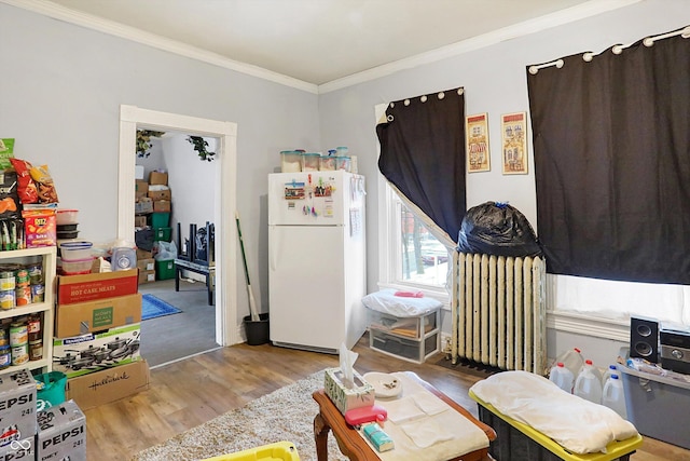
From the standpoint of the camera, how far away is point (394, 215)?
3686 millimetres

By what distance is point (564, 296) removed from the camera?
2742mm

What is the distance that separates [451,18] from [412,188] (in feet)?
4.38

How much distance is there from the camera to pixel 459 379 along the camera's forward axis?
2.80 metres

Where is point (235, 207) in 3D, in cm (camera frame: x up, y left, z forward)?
(21, 102, 354)

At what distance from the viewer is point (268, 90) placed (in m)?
3.79

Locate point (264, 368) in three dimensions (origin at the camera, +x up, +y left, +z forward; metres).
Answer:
(-1.10, 0.64, 3.01)

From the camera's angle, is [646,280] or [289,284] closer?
[646,280]

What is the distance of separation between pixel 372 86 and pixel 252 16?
1.42 m

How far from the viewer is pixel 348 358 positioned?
1575 mm

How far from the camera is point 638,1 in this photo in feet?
7.65

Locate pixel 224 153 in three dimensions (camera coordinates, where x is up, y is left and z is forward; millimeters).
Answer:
(700, 1100, 3461)

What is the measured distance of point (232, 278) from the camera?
139 inches

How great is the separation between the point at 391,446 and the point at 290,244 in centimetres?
231

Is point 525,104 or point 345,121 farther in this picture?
point 345,121

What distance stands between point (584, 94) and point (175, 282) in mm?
6118

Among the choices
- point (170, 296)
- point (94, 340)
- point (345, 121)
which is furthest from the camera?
point (170, 296)

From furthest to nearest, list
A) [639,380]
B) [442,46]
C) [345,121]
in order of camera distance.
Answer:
[345,121] > [442,46] > [639,380]

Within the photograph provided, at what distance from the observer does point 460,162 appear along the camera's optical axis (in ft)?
10.2

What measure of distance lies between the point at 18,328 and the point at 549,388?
290 cm

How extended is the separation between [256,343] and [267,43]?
2.62 m

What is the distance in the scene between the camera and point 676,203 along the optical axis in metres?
2.24

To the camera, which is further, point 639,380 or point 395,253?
point 395,253
